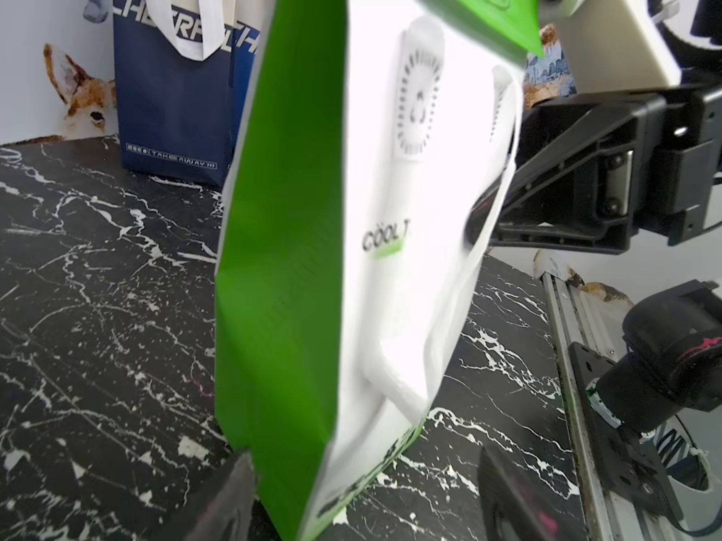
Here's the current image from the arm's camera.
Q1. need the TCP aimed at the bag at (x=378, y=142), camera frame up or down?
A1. up

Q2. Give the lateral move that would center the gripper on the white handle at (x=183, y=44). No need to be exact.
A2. left by 20cm

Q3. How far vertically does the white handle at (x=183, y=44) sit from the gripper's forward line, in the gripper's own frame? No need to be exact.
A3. up by 14cm

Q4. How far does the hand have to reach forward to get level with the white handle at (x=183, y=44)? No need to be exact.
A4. about 35cm

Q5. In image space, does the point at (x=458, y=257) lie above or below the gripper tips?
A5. above

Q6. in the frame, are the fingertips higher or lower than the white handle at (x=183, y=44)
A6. lower

